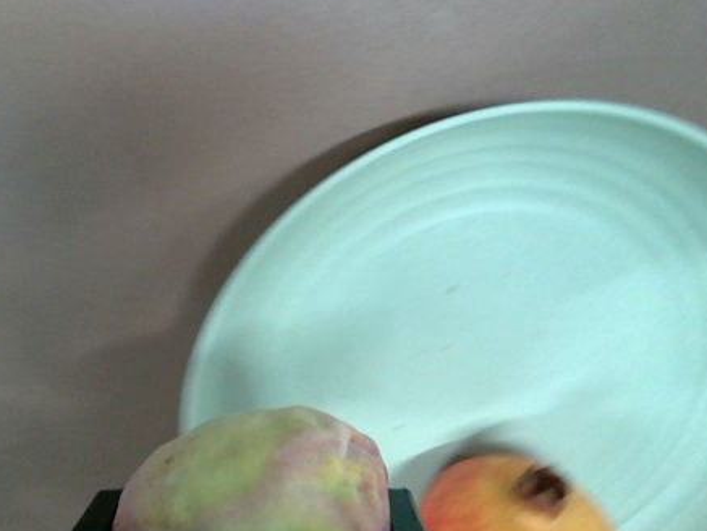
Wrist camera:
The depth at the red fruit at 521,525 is 21 centimetres.
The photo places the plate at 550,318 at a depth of 24 centimetres.
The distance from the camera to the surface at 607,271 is 23 centimetres.
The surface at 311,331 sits 22 centimetres from the camera.
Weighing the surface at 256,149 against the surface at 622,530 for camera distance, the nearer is the surface at 256,149.
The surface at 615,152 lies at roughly 21 centimetres from the camera.
